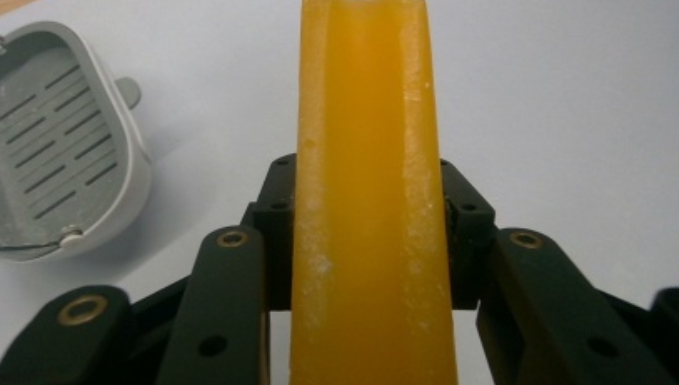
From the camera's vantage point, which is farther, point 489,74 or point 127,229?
point 489,74

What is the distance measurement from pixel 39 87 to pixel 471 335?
27.9 centimetres

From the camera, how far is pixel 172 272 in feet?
0.67

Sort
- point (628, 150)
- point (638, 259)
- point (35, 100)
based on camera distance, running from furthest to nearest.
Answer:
point (628, 150), point (638, 259), point (35, 100)

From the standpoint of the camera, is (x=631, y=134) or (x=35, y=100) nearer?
(x=35, y=100)

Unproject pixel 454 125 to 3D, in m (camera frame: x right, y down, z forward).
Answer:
(0.078, -0.045, 0.247)

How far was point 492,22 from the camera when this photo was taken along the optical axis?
275 mm

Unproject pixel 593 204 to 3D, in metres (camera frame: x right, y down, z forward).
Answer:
(0.166, 0.008, 0.238)

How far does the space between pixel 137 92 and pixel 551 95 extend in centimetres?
26.9

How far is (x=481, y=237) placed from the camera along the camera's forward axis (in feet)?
0.26

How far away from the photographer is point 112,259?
204 millimetres

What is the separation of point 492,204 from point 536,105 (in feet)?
0.28

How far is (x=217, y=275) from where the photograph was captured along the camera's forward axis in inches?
2.59

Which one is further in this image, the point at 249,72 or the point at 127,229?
the point at 249,72

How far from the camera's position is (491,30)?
0.895ft

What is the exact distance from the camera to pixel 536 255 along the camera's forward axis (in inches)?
2.81

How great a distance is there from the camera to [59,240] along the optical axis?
160 millimetres

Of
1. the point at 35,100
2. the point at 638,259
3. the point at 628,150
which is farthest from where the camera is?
the point at 628,150

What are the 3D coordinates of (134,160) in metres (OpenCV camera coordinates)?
(-0.097, -0.015, 0.170)

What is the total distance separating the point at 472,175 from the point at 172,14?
9.46 inches

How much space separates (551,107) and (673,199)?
0.10 meters

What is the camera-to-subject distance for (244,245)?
0.07m

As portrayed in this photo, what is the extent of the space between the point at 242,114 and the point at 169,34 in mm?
85
